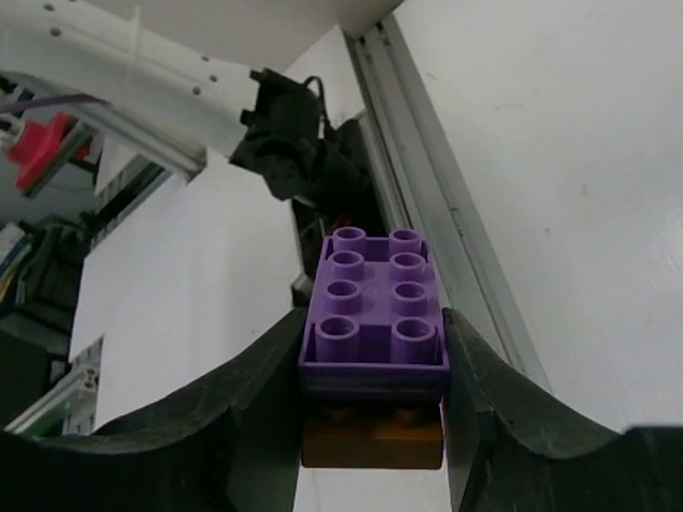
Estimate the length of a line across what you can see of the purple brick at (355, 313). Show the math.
Actual span: about 3.1 cm
Opposite edges: (308, 312), (440, 316)
Span in the image = sqrt((440 - 308)^2 + (316 - 312)^2) = 132 px
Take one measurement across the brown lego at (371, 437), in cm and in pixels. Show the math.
Actual span: about 1.4 cm
Opposite edges: (371, 467), (373, 404)
Span in the image = sqrt((373 - 371)^2 + (467 - 404)^2) = 63 px
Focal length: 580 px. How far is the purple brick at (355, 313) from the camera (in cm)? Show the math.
Distance = focal length * actual span / span in the image = 580 * 3.1 / 132 = 13.6 cm
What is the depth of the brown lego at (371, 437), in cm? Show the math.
Distance = focal length * actual span / span in the image = 580 * 1.4 / 63 = 12.9 cm
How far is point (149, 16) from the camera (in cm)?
69.6
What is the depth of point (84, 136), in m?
1.307
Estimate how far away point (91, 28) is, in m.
0.408
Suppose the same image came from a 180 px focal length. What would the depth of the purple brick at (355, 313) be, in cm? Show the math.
Distance = focal length * actual span / span in the image = 180 * 3.1 / 132 = 4.2 cm
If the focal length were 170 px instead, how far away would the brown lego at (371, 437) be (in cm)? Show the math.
Distance = focal length * actual span / span in the image = 170 * 1.4 / 63 = 3.8 cm
